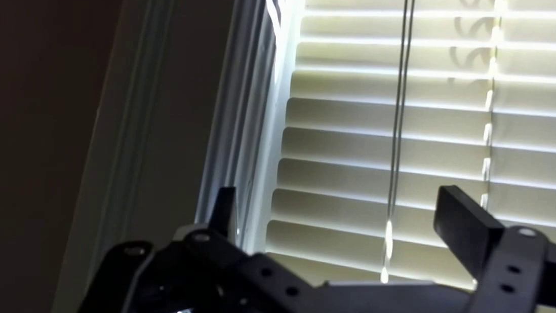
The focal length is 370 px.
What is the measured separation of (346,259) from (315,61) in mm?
136

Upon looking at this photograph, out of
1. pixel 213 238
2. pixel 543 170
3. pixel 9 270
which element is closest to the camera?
pixel 213 238

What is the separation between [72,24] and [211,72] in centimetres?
13.4

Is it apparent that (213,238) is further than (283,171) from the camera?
No

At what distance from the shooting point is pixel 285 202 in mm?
251

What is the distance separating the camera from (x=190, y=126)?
234 mm

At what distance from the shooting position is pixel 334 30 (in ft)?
0.869

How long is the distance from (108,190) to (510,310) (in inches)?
8.54

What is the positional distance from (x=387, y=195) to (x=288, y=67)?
0.365 ft

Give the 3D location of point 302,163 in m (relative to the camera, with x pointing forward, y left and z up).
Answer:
(0.252, -0.016, -0.005)

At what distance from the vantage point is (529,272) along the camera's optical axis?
9.2cm

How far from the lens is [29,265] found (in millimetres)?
257

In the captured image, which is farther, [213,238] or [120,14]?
[120,14]

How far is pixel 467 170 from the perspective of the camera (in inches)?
9.05

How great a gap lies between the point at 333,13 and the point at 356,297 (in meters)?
0.226

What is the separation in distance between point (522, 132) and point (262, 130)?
0.159 meters

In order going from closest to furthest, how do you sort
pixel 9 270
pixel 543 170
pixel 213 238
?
pixel 213 238
pixel 543 170
pixel 9 270

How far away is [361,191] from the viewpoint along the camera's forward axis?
0.792 ft

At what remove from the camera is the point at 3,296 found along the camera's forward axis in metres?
0.261

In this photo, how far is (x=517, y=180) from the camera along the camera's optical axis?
0.732 ft

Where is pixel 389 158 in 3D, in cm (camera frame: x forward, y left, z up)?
(24.1, -7.1, -0.1)

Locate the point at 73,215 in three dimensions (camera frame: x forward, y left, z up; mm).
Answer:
(254, 141, -41)
